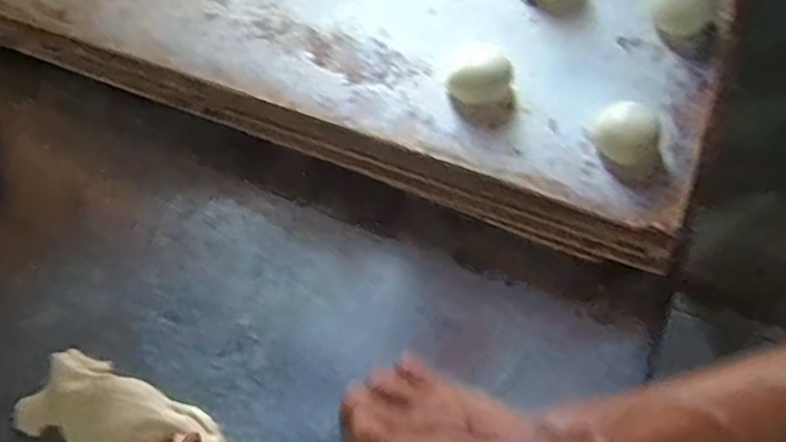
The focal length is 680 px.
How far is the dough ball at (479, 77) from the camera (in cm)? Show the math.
Edges: (446, 77), (514, 77)
True size: about 4.8 cm
Size in the image = 514 - 446 = 68 px
Depth = focal length * true size / size in the image = 680 * 4.8 / 68 = 48.0 cm
